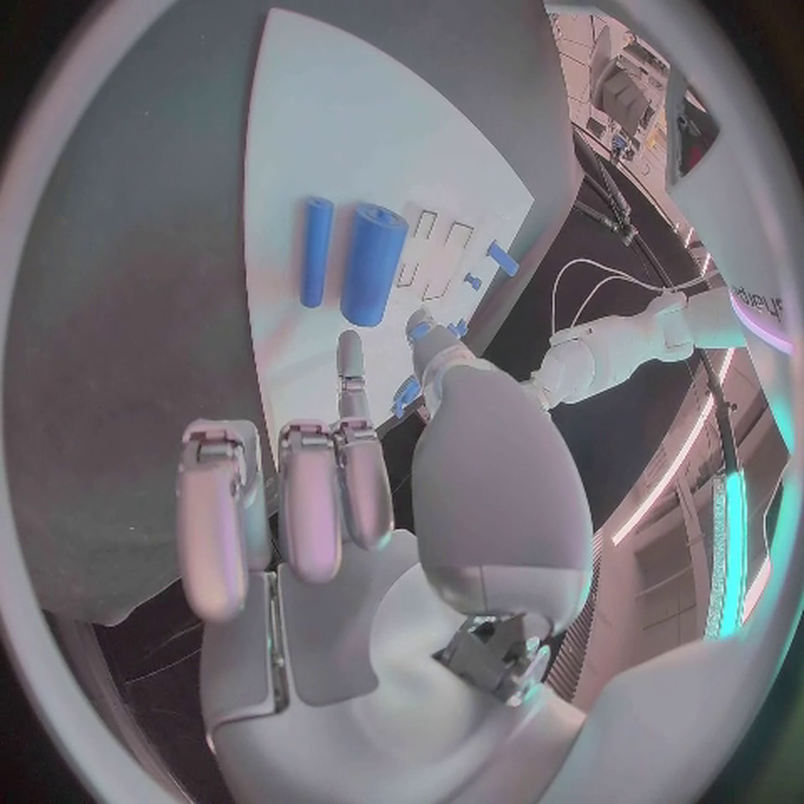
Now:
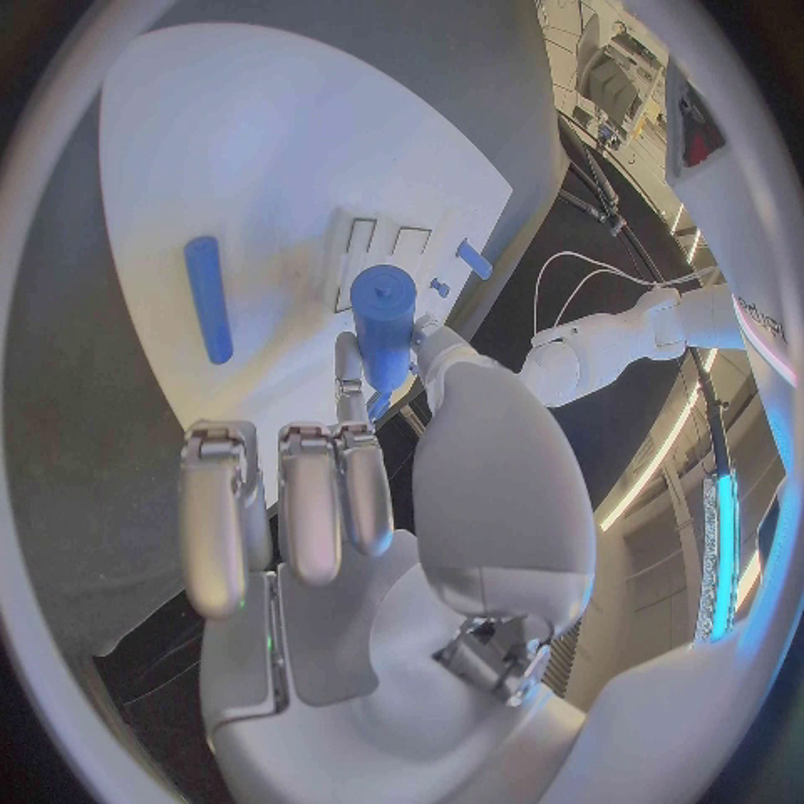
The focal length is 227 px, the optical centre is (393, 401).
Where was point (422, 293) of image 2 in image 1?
[459, 285]
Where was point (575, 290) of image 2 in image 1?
[590, 294]
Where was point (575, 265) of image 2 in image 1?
[590, 271]
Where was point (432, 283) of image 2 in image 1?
[467, 277]
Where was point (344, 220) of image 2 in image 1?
[415, 210]
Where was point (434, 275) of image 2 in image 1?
[469, 270]
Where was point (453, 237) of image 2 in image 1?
[486, 237]
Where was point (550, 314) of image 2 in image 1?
[567, 315]
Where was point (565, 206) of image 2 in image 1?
[580, 216]
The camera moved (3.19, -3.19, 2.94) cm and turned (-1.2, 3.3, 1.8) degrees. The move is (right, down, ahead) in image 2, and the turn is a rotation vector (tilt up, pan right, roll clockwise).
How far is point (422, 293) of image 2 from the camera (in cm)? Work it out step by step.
Same point in image 1: (459, 285)
Lens distortion: too large to triangulate
Depth by eye ≈ 24.5 cm
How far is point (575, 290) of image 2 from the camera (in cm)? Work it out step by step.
Same point in image 1: (590, 294)
Lens distortion: too large to triangulate
Depth by eye ≈ 51.8 cm
